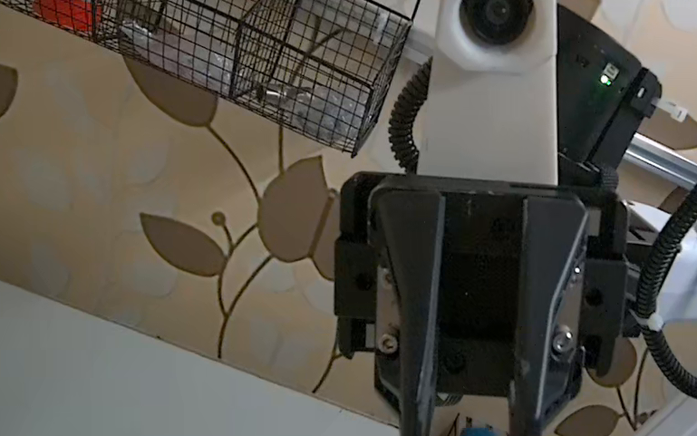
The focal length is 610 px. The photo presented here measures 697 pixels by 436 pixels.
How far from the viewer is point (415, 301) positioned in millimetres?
166

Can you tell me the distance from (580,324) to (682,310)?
0.18 metres

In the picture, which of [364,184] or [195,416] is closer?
[364,184]

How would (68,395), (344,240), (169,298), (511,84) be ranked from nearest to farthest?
(511,84) → (344,240) → (68,395) → (169,298)

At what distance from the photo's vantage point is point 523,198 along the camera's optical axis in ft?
0.62

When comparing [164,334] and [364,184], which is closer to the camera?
[364,184]

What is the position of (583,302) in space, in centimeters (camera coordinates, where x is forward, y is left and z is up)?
(19.5, -8.0, -2.7)

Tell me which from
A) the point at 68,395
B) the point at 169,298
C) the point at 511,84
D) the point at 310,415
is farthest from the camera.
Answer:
the point at 169,298

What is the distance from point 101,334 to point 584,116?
638mm

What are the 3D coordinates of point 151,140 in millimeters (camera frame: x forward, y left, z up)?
(781, 217, 87)

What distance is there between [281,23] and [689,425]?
0.53 metres

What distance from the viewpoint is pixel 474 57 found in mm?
173

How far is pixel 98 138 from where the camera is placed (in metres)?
0.79

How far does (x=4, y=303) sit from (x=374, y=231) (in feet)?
2.18

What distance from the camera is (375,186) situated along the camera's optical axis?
20.9 centimetres

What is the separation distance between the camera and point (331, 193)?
0.76 metres

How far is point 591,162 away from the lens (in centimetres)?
26.5

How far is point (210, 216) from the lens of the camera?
0.80 meters

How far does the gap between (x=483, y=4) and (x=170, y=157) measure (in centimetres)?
66.0

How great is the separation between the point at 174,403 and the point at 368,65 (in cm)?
38.8

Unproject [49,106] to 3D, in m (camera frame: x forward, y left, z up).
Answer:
(0.789, 0.327, 0.122)

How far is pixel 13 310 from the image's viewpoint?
2.456 feet

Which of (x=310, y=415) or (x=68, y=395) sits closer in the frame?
(x=68, y=395)
